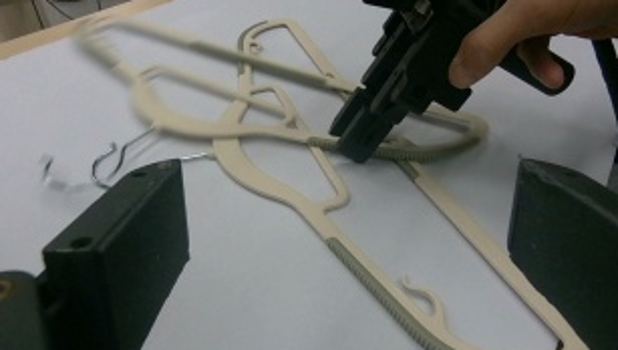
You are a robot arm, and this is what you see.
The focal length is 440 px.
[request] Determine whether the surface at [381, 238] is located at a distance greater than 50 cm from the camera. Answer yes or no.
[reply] no
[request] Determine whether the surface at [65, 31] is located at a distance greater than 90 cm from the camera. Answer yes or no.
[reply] no
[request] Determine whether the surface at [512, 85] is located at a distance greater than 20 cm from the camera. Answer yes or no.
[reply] yes
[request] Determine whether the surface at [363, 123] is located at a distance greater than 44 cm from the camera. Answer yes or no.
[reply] no
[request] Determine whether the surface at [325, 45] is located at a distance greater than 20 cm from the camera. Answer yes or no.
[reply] yes
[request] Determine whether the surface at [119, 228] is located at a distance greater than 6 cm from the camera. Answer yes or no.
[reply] yes
